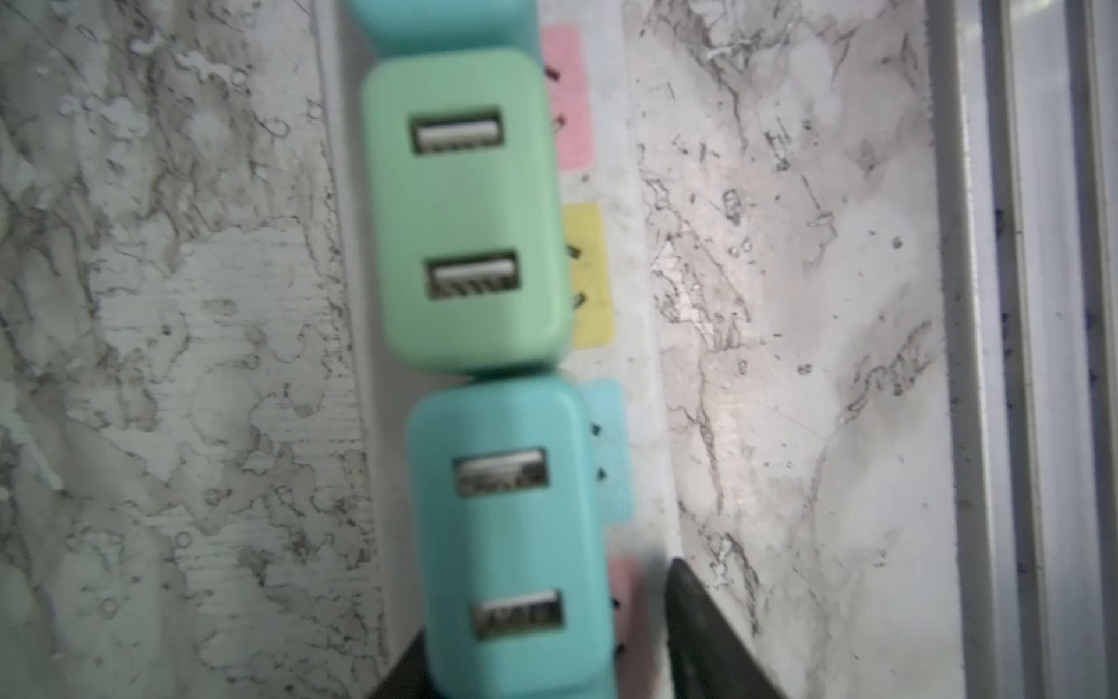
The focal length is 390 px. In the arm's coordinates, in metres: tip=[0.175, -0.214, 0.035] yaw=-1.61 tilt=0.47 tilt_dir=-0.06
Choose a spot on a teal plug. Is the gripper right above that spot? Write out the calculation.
Teal plug: at (518, 607)
Going straight down, the gripper lands at: (571, 524)
Gap right in the image ≈ -0.008 m
Gap up in the image ≈ 0.018 m (as if seen from straight overhead; perspective puts the point's pixel below the landing spot)
Image right, in the arm's axes = (cos(yaw), sin(yaw)) = (cos(-1.61), sin(-1.61)) = (-0.039, -0.999)
Image up, in the arm's axes = (-sin(yaw), cos(yaw)) = (0.999, -0.039)
Move = gap right · image right + gap up · image up = -0.008 · (-0.039, -0.999) + 0.018 · (0.999, -0.039) = (0.018, 0.007) m
Goal = tip + move = (0.175, -0.214) + (0.018, 0.007) = (0.193, -0.207) m
Length of the move = √(0.018² + 0.007²) = 0.019 m
Lined up (within 0.02 m)? 0.019 < 0.02, so yes
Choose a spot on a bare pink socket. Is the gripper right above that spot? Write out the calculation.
Bare pink socket: at (565, 64)
Going straight down, the gripper lands at: (571, 524)
Gap right in the image ≈ -0.002 m
Gap up in the image ≈ 0.120 m
Image right, in the arm's axes = (cos(yaw), sin(yaw)) = (cos(-1.61), sin(-1.61)) = (-0.039, -0.999)
Image up, in the arm's axes = (-sin(yaw), cos(yaw)) = (0.999, -0.039)
Move = gap right · image right + gap up · image up = -0.002 · (-0.039, -0.999) + 0.120 · (0.999, -0.039) = (0.120, -0.003) m
Goal = tip + move = (0.175, -0.214) + (0.120, -0.003) = (0.295, -0.217) m
Length of the move = √(0.120² + (-0.003)²) = 0.120 m
Lined up (within 0.02 m)? 0.120 ≥ 0.02, so no
